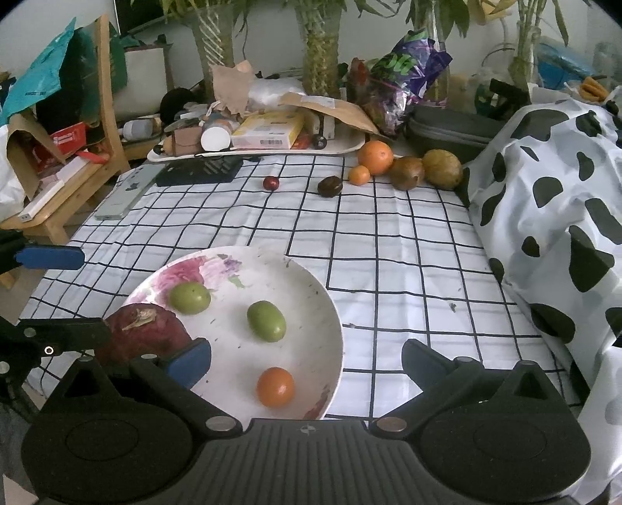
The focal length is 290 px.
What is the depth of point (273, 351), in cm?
22.7
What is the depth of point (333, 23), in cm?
39.5
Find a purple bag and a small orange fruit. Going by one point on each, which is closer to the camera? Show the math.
Purple bag: at (400, 78), depth ≈ 39.1 cm
Small orange fruit: at (276, 386), depth ≈ 18.6 cm
Compare the depths: 18.6 < 39.1
Answer: small orange fruit
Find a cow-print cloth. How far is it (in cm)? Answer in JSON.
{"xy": [551, 202], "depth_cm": 25.0}
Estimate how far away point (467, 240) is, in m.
0.31
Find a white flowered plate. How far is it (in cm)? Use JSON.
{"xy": [311, 295], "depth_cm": 23.9}
